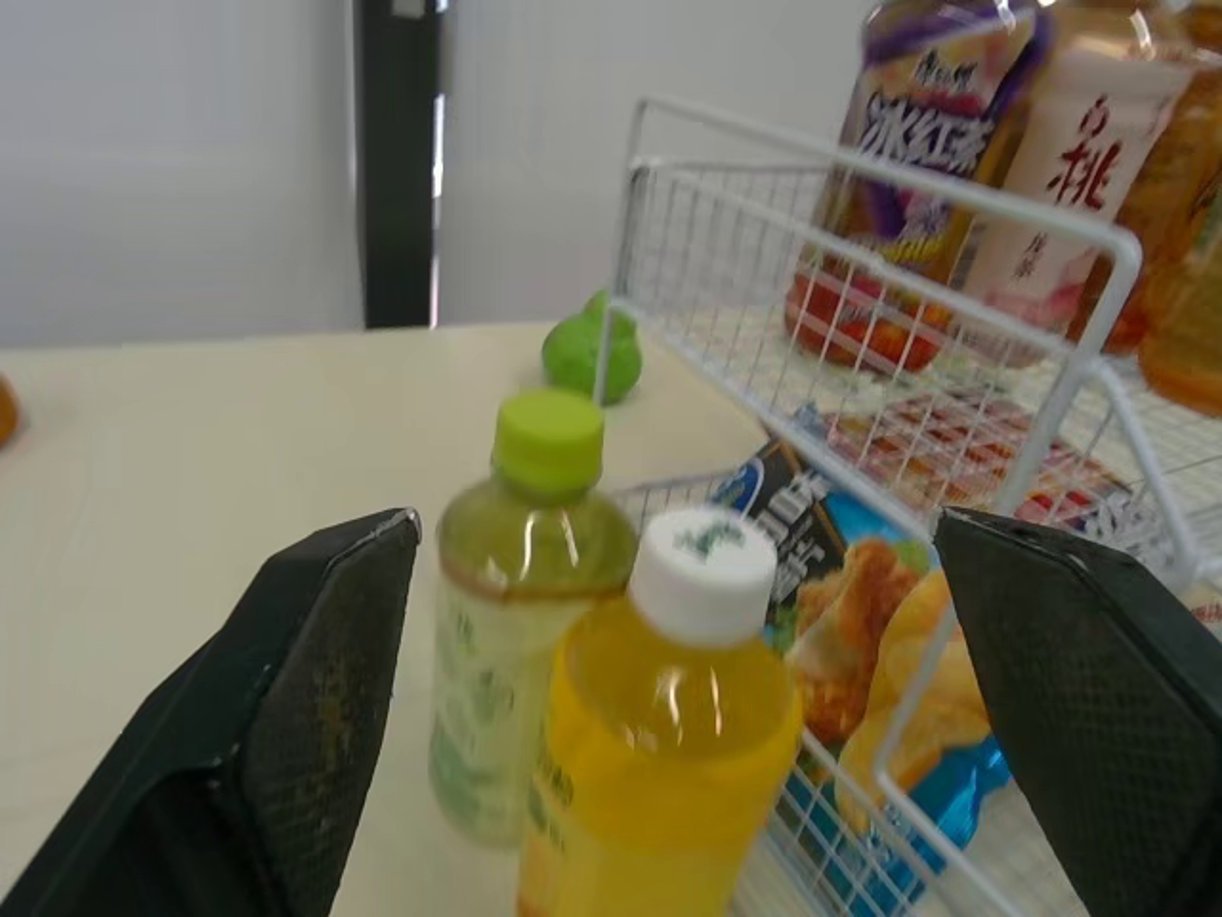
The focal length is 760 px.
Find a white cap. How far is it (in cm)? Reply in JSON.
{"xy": [707, 562], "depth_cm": 16.1}
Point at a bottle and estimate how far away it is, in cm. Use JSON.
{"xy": [673, 726], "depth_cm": 15.8}
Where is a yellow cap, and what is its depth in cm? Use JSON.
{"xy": [548, 428], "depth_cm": 20.5}
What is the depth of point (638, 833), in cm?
16.3
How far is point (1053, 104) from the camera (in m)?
0.24
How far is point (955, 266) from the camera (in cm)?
25.9
